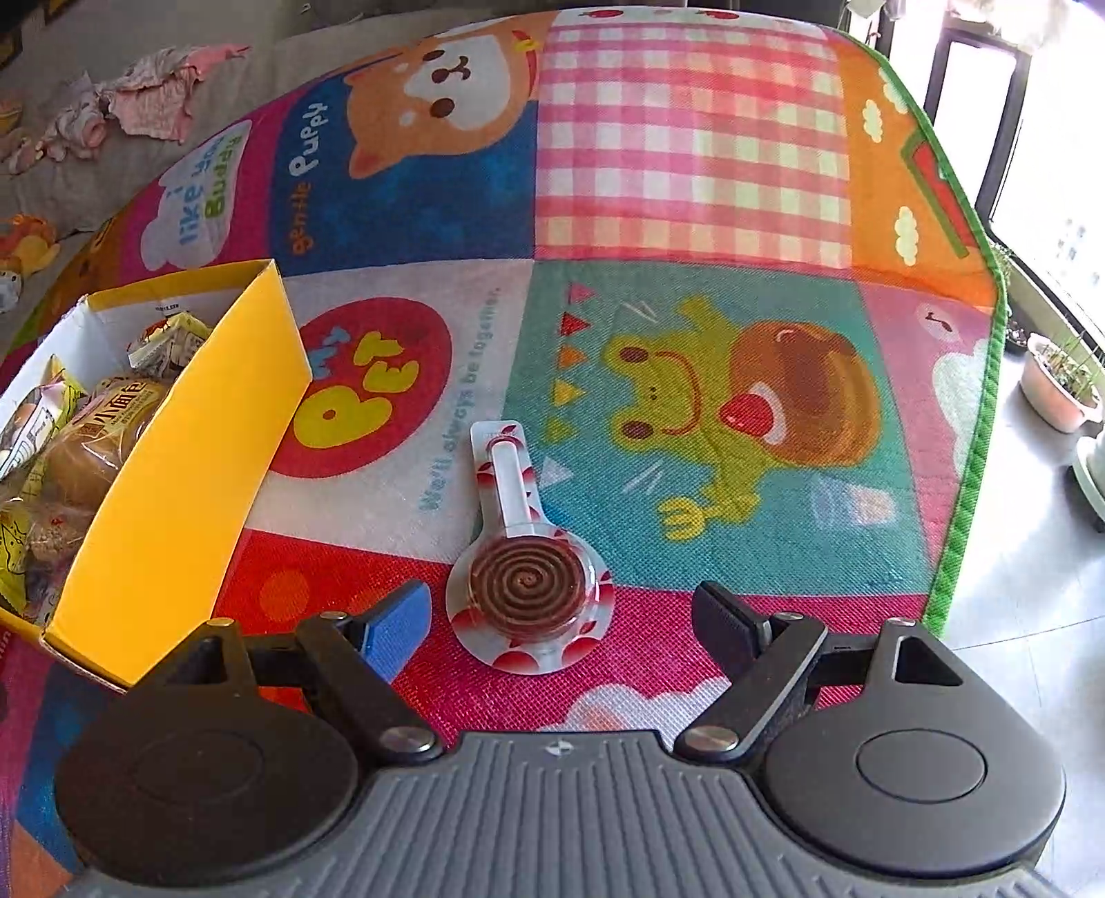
Q: Check whether the width of the chocolate swirl lollipop is under 0.09 meters. (yes/no)
A: Yes.
Q: The chocolate swirl lollipop — depth? No need to be exact.
A: 0.17 meters.
Q: Please tell me the depth of the box as seen from the camera. No need to be exact.
A: 0.14 meters.
Q: If I drew a straight line from the box @ <151, 562> to the chocolate swirl lollipop @ <527, 584>, how long would it be? No need to be exact.
A: 0.14 meters.
